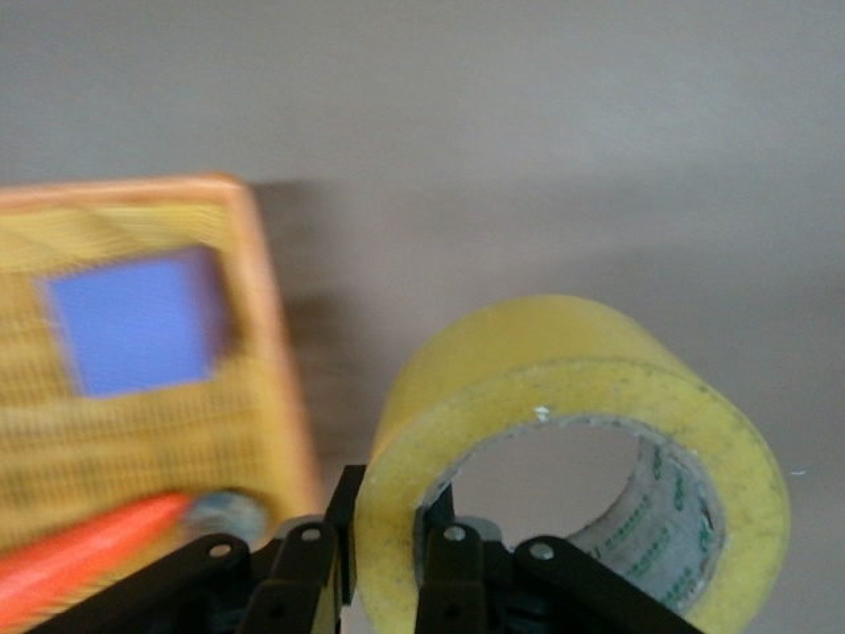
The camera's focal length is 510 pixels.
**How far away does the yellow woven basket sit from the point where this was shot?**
~31.5 cm

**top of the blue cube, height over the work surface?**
~6.9 cm

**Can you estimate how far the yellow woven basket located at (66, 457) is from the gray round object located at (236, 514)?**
~11.2 cm

